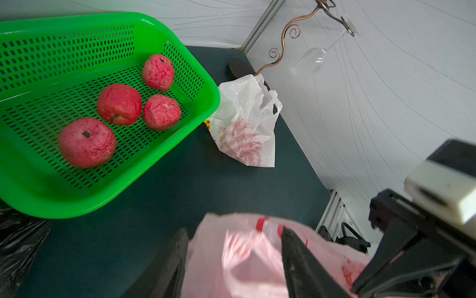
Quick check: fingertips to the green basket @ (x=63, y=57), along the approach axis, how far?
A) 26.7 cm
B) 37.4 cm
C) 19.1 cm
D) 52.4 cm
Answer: A) 26.7 cm
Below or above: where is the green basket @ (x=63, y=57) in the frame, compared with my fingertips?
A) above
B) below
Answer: A) above
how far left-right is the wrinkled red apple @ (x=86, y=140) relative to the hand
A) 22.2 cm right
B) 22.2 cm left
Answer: B) 22.2 cm left
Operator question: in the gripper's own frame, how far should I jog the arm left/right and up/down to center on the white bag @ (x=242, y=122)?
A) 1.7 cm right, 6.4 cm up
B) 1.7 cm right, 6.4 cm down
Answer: B) 1.7 cm right, 6.4 cm down
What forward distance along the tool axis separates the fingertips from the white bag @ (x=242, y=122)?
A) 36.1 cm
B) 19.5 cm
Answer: A) 36.1 cm
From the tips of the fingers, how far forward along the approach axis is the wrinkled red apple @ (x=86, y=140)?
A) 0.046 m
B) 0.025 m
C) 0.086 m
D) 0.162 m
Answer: D) 0.162 m
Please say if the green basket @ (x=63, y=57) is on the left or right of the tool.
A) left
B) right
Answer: A) left
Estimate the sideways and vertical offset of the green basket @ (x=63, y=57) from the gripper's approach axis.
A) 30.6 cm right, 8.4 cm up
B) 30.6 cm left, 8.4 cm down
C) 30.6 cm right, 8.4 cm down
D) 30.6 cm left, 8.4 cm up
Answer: D) 30.6 cm left, 8.4 cm up
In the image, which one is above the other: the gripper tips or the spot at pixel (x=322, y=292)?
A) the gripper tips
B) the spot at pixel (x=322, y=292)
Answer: A) the gripper tips
